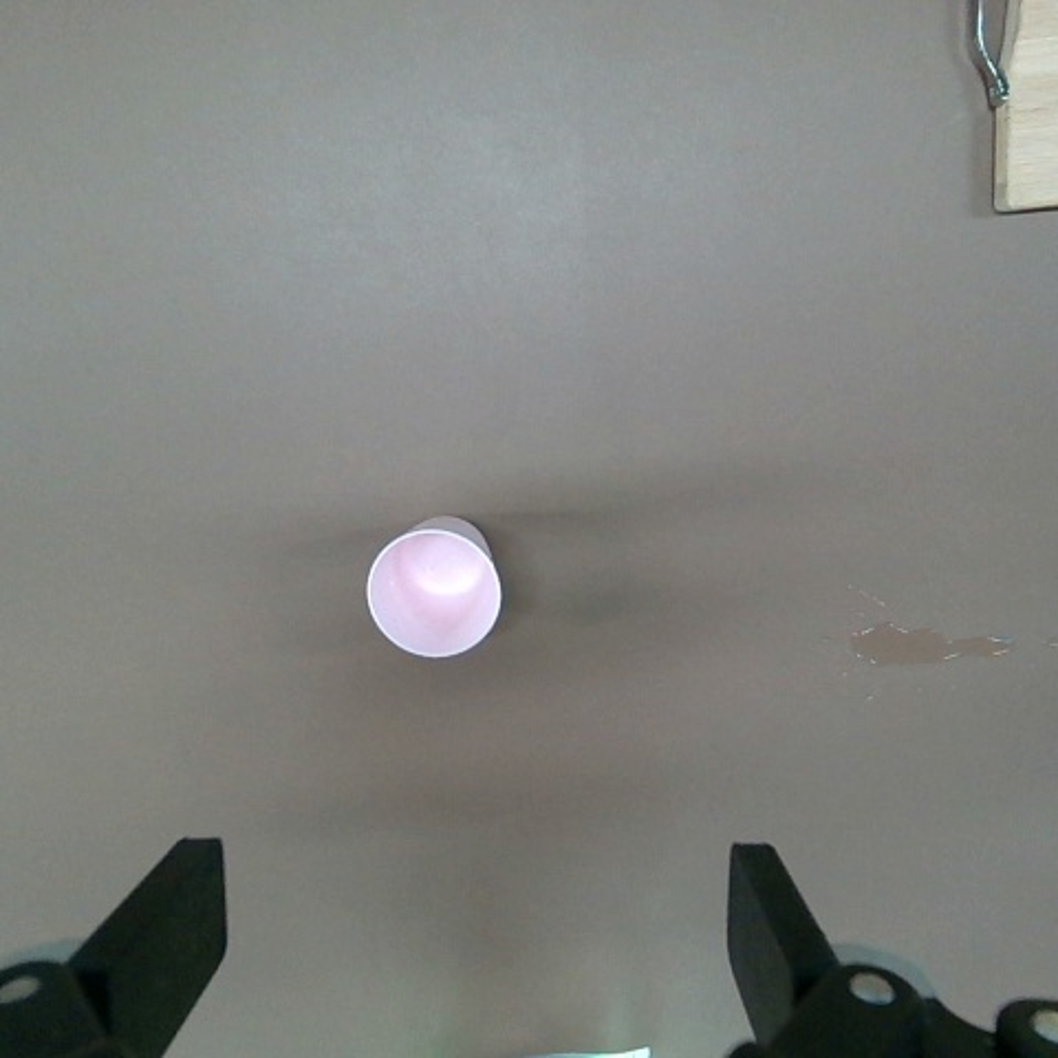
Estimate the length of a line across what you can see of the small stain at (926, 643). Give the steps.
Real span ≈ 11.2 cm
Edge pixels: (851, 643), (1010, 643)
Span in pixels = 1010 - 851 = 159 px
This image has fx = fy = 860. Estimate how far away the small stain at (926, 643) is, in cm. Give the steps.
Depth = focal length × real span / span in pixels = 860 × 11.2 / 159 = 60.6 cm
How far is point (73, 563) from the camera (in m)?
0.56
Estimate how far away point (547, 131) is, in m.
0.50
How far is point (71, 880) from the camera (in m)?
0.62
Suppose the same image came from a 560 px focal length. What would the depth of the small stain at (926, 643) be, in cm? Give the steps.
Depth = focal length × real span / span in pixels = 560 × 11.2 / 159 = 39.4 cm
